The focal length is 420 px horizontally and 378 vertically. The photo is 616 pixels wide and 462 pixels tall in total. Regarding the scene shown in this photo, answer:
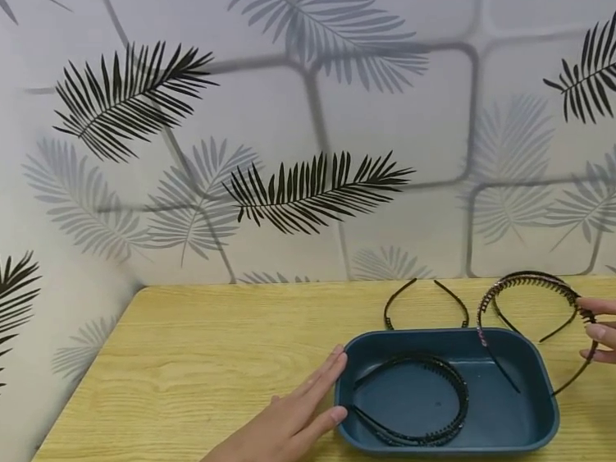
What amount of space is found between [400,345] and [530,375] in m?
0.168

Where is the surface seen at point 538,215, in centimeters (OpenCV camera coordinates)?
(33.0, -2.5, 57.2)

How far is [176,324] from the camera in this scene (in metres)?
0.703

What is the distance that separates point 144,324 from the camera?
72.6 centimetres

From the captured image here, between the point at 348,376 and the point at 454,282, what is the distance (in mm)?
250

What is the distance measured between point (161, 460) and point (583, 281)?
0.656 m

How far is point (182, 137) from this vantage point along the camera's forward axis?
580 millimetres

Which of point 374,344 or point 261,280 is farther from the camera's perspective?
point 261,280

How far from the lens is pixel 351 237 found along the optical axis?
662mm

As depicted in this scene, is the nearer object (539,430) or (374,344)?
(539,430)

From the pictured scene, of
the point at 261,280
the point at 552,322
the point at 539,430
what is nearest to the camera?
the point at 539,430

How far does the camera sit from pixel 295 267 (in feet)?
2.380

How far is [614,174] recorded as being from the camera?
512 millimetres

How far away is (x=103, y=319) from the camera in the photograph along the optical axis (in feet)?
2.341

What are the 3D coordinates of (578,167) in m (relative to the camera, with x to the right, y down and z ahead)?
(0.353, -0.092, 0.518)

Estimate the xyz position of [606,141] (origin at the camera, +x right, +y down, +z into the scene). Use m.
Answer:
(0.371, -0.124, 0.490)

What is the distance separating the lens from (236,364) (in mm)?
616

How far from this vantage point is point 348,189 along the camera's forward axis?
0.605 meters

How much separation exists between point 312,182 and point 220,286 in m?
0.290

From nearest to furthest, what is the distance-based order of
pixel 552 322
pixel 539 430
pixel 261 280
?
pixel 539 430
pixel 552 322
pixel 261 280

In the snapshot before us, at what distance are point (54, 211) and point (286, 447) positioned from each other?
0.473m

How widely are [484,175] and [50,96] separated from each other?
552mm
